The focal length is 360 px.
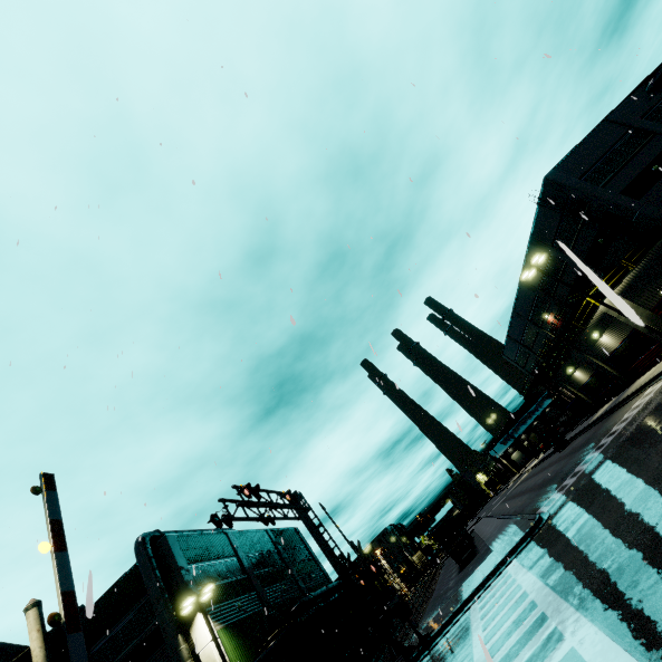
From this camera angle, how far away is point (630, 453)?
13.3m

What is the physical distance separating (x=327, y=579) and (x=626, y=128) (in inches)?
2166

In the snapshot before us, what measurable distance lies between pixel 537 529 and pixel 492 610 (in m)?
5.44

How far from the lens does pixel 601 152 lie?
3048 cm

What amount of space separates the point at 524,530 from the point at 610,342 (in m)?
18.3

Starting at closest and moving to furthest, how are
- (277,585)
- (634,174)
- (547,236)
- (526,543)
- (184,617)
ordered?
1. (526,543)
2. (184,617)
3. (634,174)
4. (277,585)
5. (547,236)

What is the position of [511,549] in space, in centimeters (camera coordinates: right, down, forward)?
(821, 994, 1630)

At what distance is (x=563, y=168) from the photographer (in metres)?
31.0

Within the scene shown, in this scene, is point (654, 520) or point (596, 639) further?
point (654, 520)

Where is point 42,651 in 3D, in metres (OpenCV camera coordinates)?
(-3.72, 4.14, 4.62)

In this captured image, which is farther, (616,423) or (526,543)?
(616,423)

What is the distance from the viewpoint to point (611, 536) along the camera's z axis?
28.3 ft

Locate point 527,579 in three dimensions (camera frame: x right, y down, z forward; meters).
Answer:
(6.37, 8.08, 11.66)

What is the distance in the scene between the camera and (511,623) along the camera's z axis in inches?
381

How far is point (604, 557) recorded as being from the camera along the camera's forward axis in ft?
26.2

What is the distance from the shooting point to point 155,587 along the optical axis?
77.2 ft

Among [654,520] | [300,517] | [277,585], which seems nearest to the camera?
[654,520]

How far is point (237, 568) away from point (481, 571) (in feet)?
70.3

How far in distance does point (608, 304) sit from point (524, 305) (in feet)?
80.4

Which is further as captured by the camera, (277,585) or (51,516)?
(277,585)

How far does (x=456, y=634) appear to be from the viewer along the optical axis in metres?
14.0

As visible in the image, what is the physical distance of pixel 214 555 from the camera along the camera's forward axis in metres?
29.4

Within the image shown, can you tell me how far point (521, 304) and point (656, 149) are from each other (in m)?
22.4
